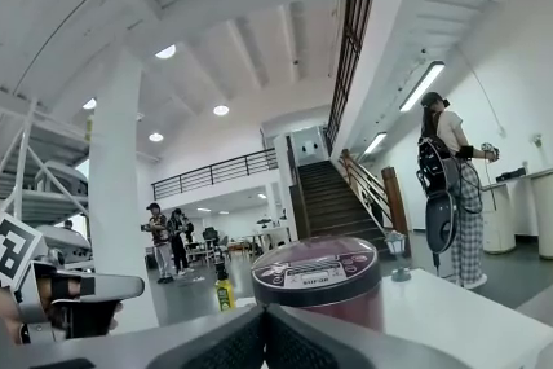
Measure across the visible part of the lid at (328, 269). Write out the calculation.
Real span ≈ 19.2 cm
Endpoints: (253, 282), (376, 262)
Span in the image = √((376 − 253)² + (282 − 262)²) = 125 px
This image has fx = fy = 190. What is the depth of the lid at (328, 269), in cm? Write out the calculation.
Distance = focal length × real span ÷ span in the image = 190 × 19.2 ÷ 125 = 29.2 cm
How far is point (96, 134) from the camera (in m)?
0.968
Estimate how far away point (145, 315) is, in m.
1.067
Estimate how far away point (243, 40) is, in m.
4.668
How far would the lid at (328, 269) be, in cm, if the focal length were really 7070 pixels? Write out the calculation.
Distance = focal length × real span ÷ span in the image = 7070 × 19.2 ÷ 125 = 1086.0 cm
